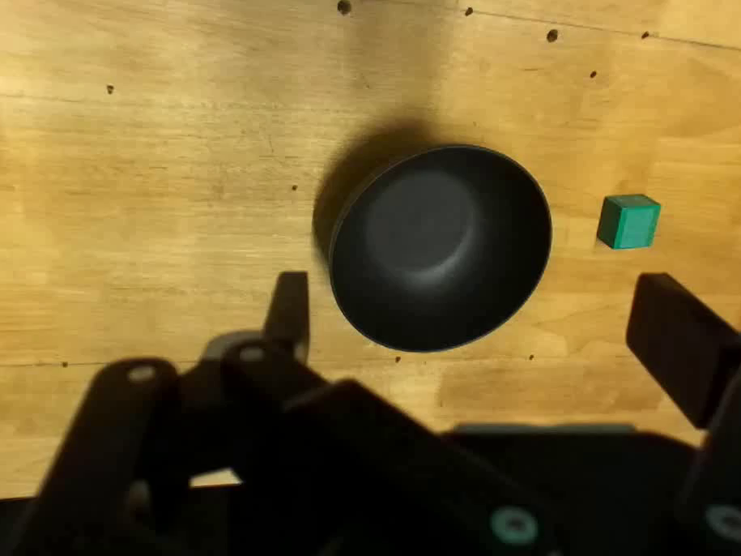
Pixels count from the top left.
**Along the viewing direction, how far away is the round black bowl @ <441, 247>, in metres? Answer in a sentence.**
The round black bowl @ <441, 247> lies at roughly 0.485 m from the camera.

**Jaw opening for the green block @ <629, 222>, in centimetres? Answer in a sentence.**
Side to side, the width of the green block @ <629, 222> is about 4.6 cm.

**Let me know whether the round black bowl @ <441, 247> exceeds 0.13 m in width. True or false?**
True.

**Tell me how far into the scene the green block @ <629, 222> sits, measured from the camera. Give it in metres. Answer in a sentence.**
Seen from the camera, the green block @ <629, 222> lies at a depth of 0.487 m.

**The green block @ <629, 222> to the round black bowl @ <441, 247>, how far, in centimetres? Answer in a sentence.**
The straight-line distance between the green block @ <629, 222> and the round black bowl @ <441, 247> is 15.5 cm.

